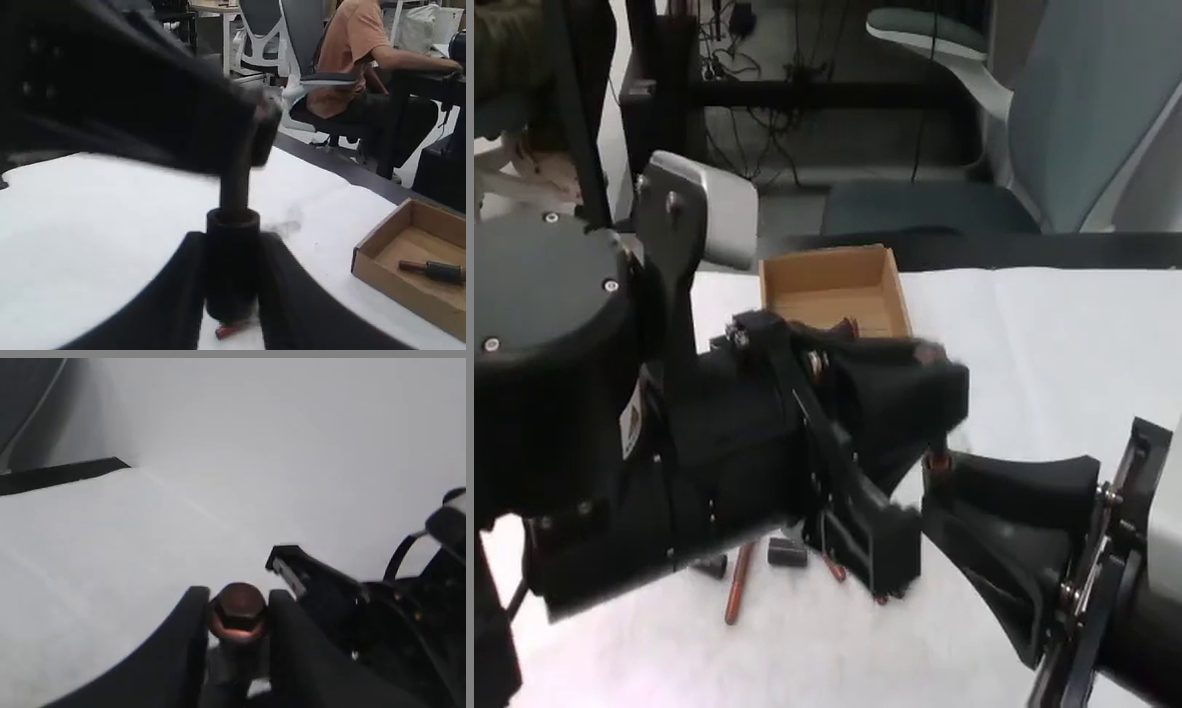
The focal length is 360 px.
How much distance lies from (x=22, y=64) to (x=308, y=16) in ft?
6.208

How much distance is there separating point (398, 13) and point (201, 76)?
5.596m

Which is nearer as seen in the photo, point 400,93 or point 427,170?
point 400,93

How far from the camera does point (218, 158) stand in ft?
0.336

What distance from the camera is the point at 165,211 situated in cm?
55.2

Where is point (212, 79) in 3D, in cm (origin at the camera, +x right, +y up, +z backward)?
(-0.6, 2.2, -10.1)

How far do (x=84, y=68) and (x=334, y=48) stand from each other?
166.4 centimetres

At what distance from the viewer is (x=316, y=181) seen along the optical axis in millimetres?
633

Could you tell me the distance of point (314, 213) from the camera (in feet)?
1.804

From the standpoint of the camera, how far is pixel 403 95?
53.81 inches

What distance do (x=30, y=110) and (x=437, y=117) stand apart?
170.4cm

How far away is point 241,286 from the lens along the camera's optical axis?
0.361 ft

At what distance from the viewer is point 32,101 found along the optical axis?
10.5 cm

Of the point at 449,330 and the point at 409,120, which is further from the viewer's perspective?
the point at 409,120

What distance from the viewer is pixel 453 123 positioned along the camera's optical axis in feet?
6.084

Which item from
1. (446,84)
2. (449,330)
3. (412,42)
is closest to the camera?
(449,330)

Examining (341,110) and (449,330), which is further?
(341,110)

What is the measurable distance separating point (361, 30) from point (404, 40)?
409.0 centimetres

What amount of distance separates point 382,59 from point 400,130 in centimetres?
29.7

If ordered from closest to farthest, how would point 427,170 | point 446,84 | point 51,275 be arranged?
point 51,275
point 446,84
point 427,170

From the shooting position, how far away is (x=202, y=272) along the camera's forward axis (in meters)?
0.103

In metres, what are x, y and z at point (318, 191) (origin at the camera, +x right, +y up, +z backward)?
(0.143, -0.055, -0.602)

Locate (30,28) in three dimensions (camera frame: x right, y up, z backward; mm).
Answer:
(-56, 36, -99)
